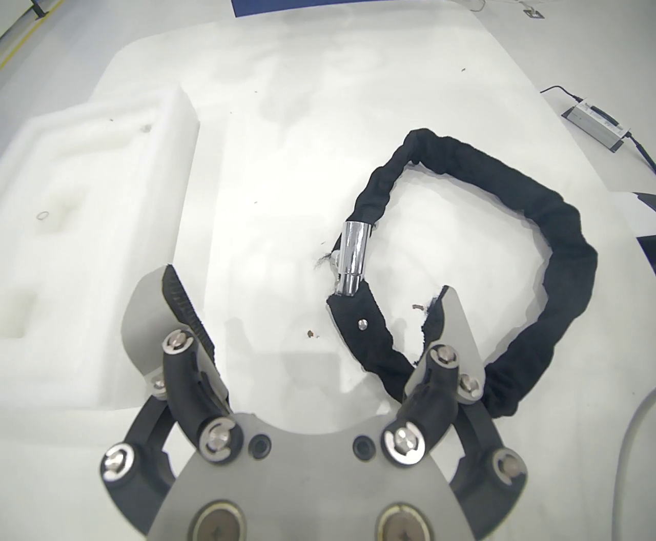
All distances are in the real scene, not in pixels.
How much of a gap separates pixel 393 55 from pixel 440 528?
0.434m

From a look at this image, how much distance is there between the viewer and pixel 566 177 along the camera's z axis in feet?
0.702

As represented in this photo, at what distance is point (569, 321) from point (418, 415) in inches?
6.12

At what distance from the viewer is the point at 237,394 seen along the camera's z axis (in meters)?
0.165

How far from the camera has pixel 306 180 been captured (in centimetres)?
23.4

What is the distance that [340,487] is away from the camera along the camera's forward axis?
0.052 meters

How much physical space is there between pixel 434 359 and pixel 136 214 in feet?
0.727

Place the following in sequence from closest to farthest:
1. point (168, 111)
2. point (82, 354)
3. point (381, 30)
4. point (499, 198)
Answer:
1. point (82, 354)
2. point (499, 198)
3. point (168, 111)
4. point (381, 30)

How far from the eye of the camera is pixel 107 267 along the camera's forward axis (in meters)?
0.170

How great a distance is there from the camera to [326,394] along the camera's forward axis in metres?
0.162

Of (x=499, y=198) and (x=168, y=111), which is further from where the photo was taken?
(x=168, y=111)

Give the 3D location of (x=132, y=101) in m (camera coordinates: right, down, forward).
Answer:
(-0.190, -0.182, 0.242)

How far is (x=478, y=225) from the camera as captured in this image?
0.202 metres

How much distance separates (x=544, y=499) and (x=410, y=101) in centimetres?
36.2

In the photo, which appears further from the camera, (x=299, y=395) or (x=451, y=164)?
(x=451, y=164)

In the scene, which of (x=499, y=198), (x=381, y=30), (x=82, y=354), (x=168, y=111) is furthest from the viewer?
(x=381, y=30)

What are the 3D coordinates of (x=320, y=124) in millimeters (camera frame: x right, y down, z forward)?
(7, -165, 264)

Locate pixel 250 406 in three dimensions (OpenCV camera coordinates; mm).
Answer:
(-43, 88, 162)

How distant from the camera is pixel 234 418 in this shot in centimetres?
6.5

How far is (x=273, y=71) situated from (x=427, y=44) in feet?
0.695

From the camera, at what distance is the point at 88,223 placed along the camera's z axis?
0.628ft

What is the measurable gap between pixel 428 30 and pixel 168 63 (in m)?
0.384

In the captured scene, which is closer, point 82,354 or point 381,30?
point 82,354
